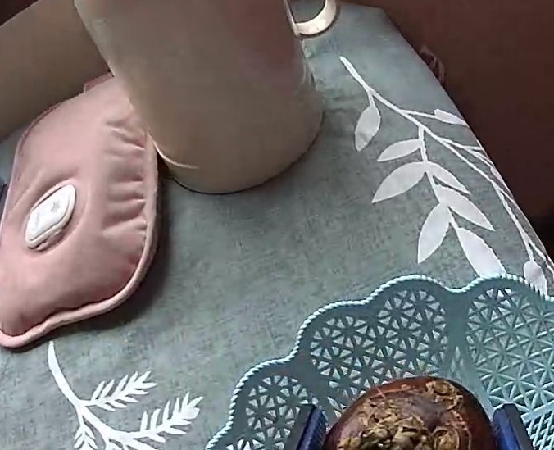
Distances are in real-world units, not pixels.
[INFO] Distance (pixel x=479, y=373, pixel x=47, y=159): 35 cm
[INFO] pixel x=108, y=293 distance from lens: 31 cm
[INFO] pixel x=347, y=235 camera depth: 30 cm
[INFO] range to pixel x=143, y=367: 29 cm
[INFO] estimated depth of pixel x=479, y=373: 21 cm
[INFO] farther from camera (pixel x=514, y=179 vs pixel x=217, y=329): pixel x=514, y=179
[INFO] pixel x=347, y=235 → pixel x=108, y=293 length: 15 cm
